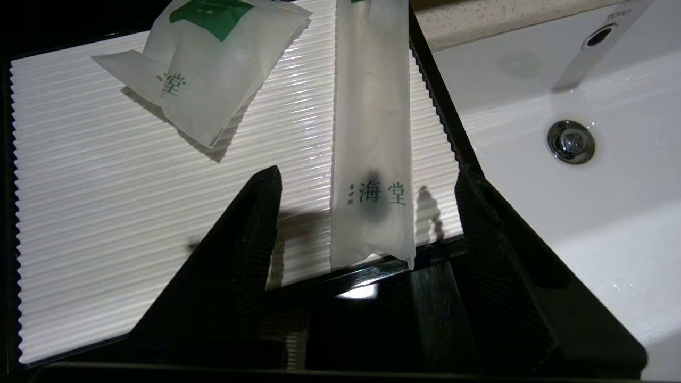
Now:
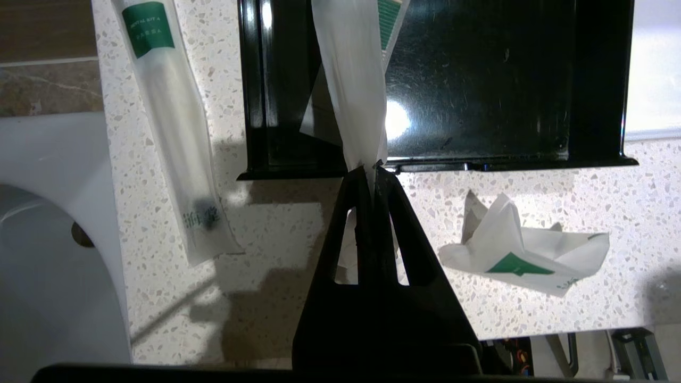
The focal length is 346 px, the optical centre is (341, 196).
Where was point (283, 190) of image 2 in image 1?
out of view
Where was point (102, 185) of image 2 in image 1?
out of view
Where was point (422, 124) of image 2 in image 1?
out of view
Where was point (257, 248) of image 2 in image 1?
out of view
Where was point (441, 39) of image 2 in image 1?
out of view
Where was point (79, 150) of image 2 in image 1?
out of view
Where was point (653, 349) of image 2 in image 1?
out of view
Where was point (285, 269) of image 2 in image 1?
out of view
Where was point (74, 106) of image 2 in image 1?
out of view
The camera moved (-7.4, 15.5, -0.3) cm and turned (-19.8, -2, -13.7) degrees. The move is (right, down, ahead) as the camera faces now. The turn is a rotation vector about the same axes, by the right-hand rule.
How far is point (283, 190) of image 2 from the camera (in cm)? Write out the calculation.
Same point in image 1: out of view, so can't triangulate
Estimated depth ≈ 22.8 cm
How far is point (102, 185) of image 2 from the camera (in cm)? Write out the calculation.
Same point in image 1: out of view, so can't triangulate
Estimated depth ≈ 44.4 cm
